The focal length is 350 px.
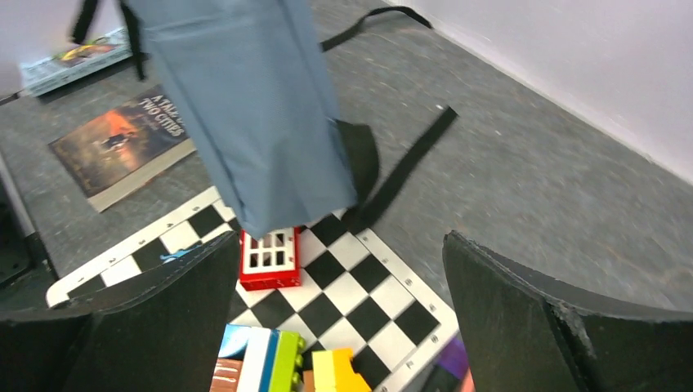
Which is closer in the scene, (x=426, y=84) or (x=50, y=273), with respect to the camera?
(x=50, y=273)

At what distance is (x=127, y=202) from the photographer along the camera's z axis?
46.6 cm

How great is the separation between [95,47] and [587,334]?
2.628 feet

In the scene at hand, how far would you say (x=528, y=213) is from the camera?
0.46 meters

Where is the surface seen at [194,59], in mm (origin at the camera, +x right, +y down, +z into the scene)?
(-93, -85, 216)

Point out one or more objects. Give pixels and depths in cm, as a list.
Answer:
- hanging bag (246, 106): 23.3 cm

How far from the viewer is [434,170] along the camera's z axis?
0.49 metres

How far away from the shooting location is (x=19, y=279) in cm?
40.7

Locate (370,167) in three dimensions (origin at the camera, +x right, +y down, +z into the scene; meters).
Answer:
(0.021, -0.025, 0.287)

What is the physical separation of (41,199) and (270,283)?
34.5 centimetres

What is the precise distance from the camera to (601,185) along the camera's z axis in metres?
0.48

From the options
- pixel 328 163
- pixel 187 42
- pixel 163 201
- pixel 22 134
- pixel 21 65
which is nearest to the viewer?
pixel 187 42

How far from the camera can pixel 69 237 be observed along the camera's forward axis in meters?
0.44

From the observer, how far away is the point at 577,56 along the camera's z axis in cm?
53.4

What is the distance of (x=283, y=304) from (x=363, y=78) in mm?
392

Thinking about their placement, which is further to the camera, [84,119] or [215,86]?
[84,119]

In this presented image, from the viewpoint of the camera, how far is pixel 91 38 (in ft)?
2.16

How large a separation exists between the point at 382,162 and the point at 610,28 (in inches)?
14.29
